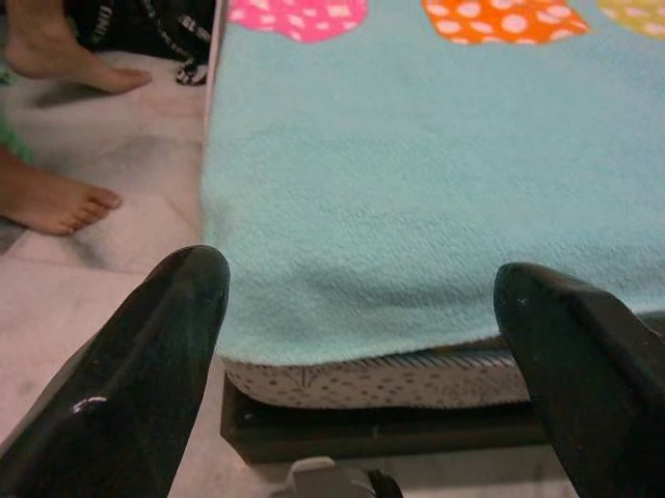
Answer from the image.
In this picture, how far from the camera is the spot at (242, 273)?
19.4 cm
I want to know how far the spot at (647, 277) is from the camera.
21.2 cm
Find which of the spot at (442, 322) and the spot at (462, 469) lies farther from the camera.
The spot at (462, 469)
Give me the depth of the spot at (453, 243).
21.0 cm
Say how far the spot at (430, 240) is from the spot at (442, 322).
4.1 cm
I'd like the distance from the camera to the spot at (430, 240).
21.0 cm
